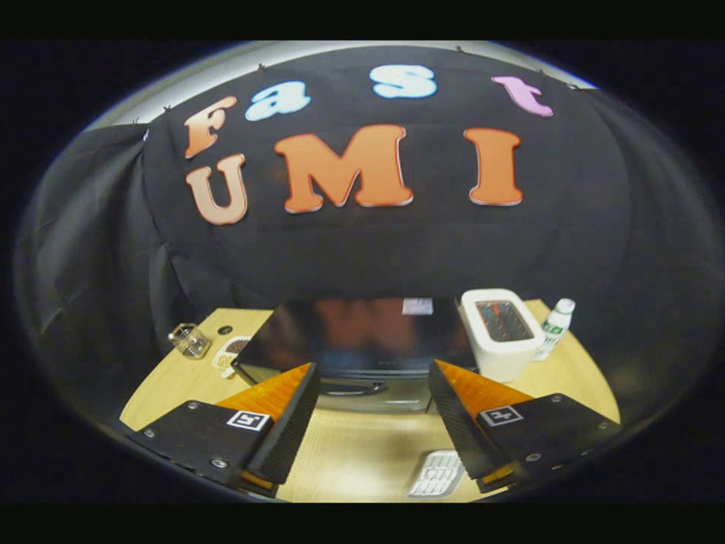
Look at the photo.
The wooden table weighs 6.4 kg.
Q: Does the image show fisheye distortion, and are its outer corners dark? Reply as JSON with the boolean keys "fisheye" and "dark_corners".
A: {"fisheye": true, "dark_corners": true}
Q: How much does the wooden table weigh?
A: The wooden table weighs 6.4 kg.
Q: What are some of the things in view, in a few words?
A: Colorful letters, black curtain, wooden table, white bottle, white container, gripper jaws
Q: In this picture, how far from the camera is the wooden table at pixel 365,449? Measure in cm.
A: 31.8 cm.
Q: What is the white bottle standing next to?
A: The white bottle is next to a white container with a dark top opening.
